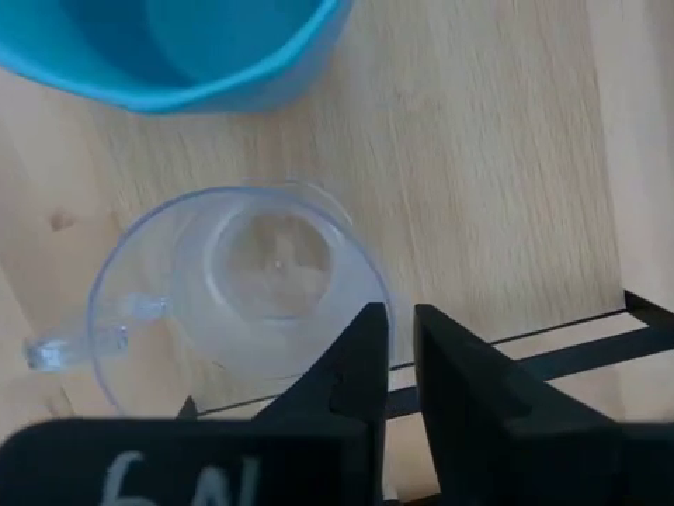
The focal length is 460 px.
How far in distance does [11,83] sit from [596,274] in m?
0.365

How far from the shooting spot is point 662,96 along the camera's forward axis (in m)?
0.315

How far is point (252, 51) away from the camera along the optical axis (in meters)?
0.167

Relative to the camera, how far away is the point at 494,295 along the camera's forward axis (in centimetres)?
18.8

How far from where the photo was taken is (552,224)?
183mm

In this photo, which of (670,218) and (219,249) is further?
(670,218)

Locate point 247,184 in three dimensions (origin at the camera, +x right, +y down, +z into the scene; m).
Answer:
(-0.034, -0.026, 0.176)

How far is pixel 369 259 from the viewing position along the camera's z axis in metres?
0.182

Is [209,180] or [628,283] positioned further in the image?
[628,283]

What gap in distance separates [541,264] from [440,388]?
0.127m

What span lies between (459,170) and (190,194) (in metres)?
0.105

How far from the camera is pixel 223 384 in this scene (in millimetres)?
189

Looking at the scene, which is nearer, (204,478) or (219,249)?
(204,478)

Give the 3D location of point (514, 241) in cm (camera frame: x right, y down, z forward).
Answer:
(7.3, -0.5, 18.4)

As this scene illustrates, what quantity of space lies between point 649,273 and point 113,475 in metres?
0.398

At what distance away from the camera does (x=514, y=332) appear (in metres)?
0.191

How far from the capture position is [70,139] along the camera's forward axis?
12.31 inches
